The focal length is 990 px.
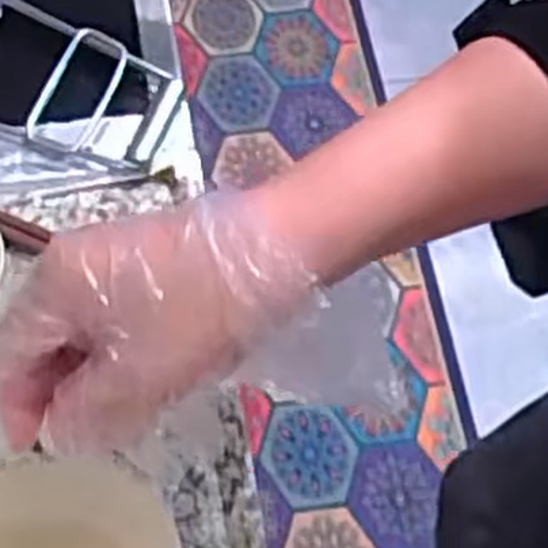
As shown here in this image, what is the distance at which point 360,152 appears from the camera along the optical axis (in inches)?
12.77

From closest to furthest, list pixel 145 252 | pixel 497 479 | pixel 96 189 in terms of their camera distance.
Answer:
pixel 145 252 → pixel 96 189 → pixel 497 479

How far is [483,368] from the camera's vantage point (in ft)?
4.44

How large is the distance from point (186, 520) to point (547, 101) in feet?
0.77

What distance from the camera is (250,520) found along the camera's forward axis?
0.44 meters

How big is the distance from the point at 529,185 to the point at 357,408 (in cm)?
100.0

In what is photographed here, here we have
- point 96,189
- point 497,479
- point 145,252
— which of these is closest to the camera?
point 145,252

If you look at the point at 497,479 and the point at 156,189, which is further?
the point at 497,479

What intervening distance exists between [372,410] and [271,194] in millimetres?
1020

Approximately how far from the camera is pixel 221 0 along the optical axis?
154.9 cm

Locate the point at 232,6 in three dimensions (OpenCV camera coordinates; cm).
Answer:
(-6.5, -42.1, 154.6)

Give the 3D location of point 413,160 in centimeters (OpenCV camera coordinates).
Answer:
(4.4, -3.6, 32.3)

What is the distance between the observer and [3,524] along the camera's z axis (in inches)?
16.15

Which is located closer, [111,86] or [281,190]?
[281,190]

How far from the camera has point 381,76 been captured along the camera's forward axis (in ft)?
4.96

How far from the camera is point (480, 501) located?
0.56 meters

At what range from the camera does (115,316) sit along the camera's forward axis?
31.1cm

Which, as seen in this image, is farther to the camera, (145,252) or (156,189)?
(156,189)

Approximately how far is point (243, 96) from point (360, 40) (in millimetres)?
217

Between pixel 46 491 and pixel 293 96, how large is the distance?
1.13 meters

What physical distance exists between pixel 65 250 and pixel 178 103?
200mm

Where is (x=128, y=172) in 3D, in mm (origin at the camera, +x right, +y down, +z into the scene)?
(-73, -51, 492)

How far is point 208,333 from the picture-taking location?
12.28 inches
